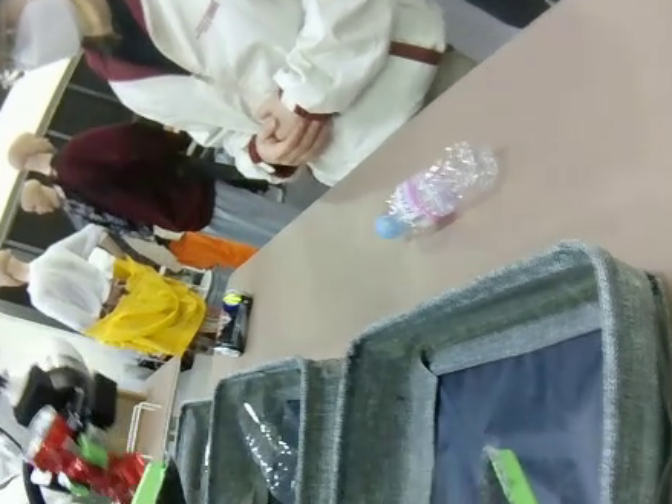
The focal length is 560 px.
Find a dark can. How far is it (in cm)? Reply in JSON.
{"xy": [231, 336], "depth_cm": 109.7}
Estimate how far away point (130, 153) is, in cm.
219.7
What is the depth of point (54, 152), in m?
2.279
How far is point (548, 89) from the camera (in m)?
0.465
